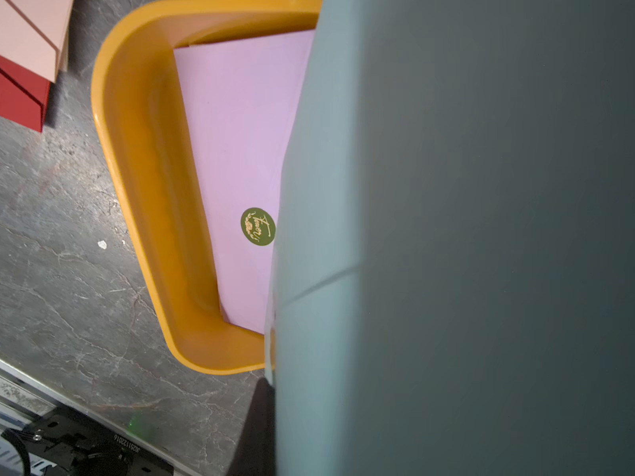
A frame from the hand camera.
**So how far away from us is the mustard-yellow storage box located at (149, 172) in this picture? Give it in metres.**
It's about 0.166 m away.

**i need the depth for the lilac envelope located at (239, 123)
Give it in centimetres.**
The camera is 16.4 cm from the lilac envelope located at (239, 123).

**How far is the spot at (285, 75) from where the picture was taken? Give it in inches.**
Around 5.8 in.

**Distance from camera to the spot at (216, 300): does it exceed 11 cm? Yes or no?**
Yes.

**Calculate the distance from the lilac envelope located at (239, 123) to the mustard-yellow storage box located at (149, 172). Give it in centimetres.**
About 6.8 cm apart.

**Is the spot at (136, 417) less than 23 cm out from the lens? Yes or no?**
No.

